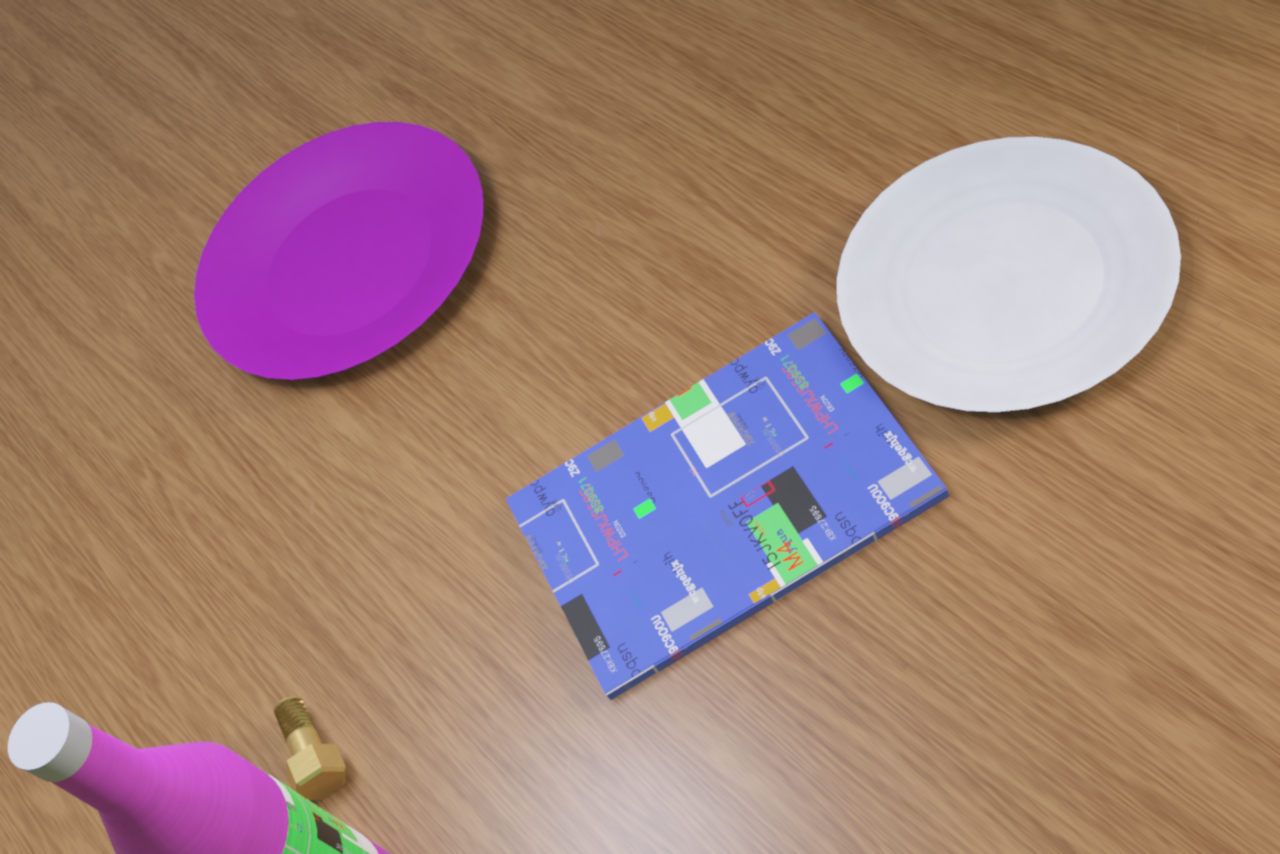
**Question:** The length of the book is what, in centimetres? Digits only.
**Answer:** 24

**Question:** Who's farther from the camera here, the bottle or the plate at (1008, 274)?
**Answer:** plate

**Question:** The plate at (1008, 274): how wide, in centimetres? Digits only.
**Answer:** 21

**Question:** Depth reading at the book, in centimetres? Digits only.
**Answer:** 96

